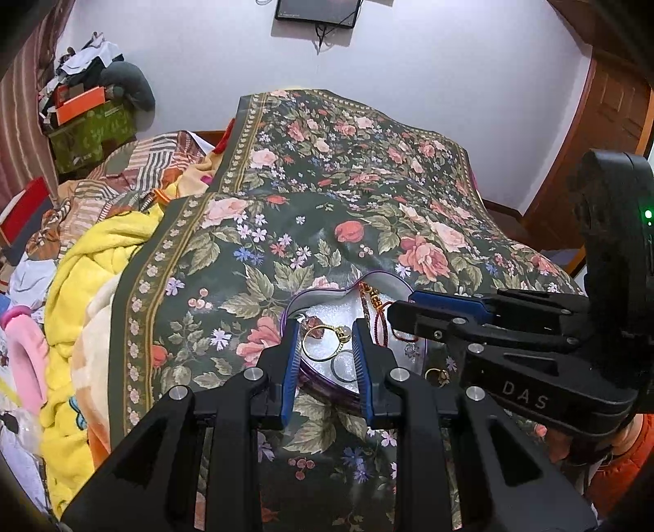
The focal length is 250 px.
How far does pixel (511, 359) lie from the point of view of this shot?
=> Pixel (511, 359) sits about 6.7 cm away.
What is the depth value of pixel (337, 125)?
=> Roughly 60.5 cm.
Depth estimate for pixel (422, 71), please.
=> Estimated at 105.6 cm.
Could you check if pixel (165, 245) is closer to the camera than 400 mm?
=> yes
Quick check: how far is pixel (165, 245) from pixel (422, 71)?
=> approx 154.5 cm
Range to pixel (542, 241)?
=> Looks like 153.3 cm.
